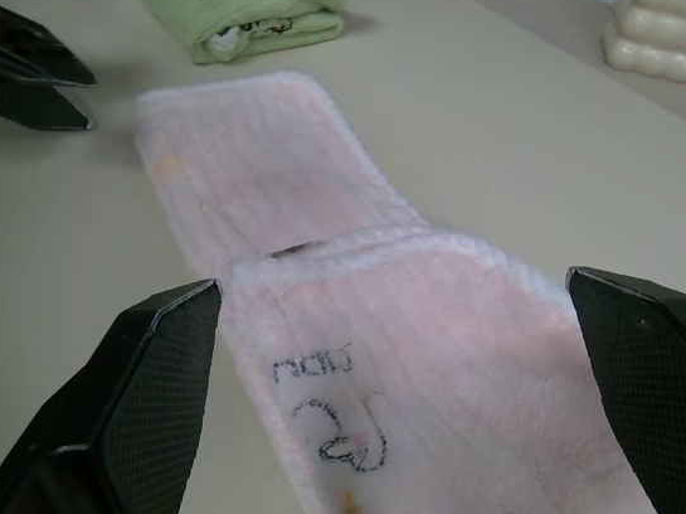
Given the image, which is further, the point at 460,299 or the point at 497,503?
the point at 460,299

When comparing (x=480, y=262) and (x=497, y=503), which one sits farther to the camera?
(x=480, y=262)

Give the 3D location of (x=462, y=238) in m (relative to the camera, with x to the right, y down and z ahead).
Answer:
(0.062, -0.009, 0.257)

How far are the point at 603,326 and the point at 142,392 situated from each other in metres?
0.08

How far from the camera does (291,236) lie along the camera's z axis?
0.833ft

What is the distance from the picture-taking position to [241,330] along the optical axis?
21.0 centimetres

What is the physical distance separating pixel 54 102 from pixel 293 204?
14.9 cm

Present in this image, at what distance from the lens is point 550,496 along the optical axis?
0.560 feet

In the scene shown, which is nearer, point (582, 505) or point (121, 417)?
point (121, 417)

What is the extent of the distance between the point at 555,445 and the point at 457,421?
0.04m

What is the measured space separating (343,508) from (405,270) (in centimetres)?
11.3

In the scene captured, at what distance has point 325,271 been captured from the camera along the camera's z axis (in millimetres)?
237

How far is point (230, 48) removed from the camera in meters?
0.38

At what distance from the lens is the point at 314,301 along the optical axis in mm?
224

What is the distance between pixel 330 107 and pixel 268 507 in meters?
0.26

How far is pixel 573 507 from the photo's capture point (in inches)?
6.63

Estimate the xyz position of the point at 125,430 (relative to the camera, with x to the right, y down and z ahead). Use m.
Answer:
(-0.027, 0.021, 0.061)

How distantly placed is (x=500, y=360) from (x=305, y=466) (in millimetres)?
93

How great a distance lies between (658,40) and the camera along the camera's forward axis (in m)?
0.46

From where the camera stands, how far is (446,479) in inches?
6.83

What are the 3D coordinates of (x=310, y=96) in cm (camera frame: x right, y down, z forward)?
(-2.3, -11.6, 36.1)

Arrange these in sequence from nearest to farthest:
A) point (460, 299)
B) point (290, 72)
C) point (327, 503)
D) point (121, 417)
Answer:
point (121, 417) < point (327, 503) < point (460, 299) < point (290, 72)

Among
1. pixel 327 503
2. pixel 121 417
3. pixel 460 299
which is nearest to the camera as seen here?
pixel 121 417
